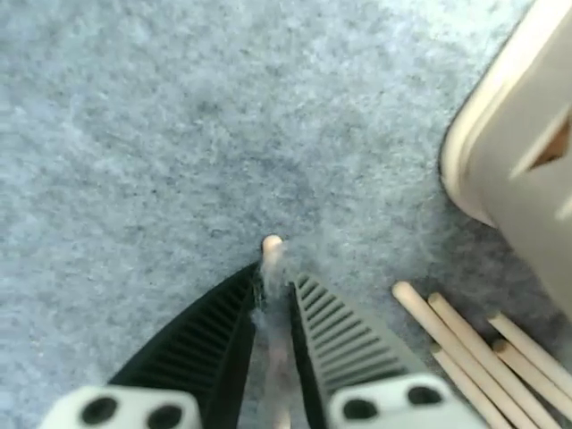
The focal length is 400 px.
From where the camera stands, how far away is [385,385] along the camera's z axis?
7.9 cm

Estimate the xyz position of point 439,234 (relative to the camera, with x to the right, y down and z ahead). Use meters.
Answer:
(0.041, 0.005, 0.108)

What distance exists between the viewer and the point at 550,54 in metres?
0.080

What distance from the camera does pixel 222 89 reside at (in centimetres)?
9.2

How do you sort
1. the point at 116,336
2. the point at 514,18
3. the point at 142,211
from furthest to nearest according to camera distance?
the point at 116,336, the point at 142,211, the point at 514,18

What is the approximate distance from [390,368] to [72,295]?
93mm

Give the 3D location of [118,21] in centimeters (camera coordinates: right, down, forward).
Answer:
(-3.5, -4.1, 8.6)

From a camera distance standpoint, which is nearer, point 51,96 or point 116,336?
point 51,96

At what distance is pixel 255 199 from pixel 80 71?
0.162 feet

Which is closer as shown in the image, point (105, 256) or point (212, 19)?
point (212, 19)

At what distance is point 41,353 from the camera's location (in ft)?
0.438

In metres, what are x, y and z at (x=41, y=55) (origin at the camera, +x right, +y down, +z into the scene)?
(-0.054, -0.035, 0.090)

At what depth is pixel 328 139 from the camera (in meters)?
0.096

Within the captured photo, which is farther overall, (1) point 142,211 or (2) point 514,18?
(1) point 142,211

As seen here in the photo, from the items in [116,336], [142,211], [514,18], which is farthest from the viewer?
[116,336]

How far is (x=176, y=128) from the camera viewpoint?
0.315 ft

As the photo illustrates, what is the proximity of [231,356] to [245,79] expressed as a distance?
6.5 cm

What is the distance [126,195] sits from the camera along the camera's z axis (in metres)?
0.105

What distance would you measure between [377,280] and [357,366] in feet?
0.107

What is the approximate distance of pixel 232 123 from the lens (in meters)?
0.095

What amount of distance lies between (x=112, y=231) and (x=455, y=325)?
99 millimetres

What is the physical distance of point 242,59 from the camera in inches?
3.49

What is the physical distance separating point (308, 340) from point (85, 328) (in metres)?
0.075
